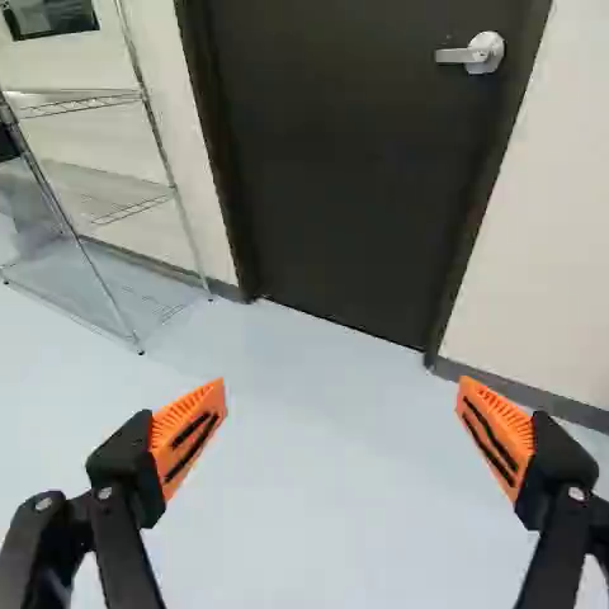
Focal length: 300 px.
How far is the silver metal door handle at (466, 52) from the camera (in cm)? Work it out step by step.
Physical size ≈ 15.2 cm
Endpoints: (435, 52), (504, 52)
Size in the image = 504 - 435 = 69 px
Depth = focal length × physical size / size in the image = 300 × 15.2 / 69 = 66.1 cm
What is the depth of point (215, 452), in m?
0.94
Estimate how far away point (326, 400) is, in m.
1.10
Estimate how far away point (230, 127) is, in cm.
109.1
